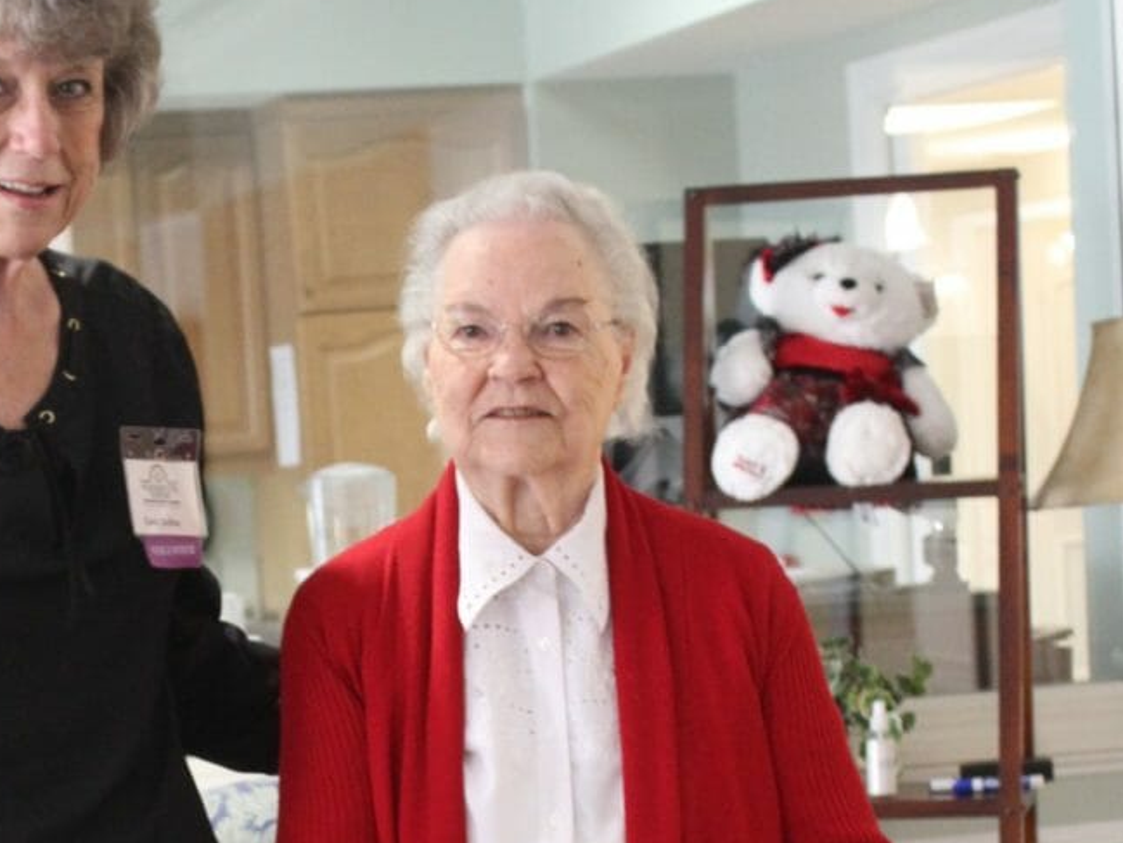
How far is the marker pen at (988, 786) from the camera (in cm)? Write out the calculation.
Edges: (930, 789), (1044, 785)
Actual size across the view ≈ 15.5 cm
Apparent size = √((1044 - 930)² + (789 - 785)²) = 114 px
Focal length ≈ 2250 px
Distance from the camera = focal length · actual size / apparent size = 2250 · 15.5 / 114 = 305.9 cm
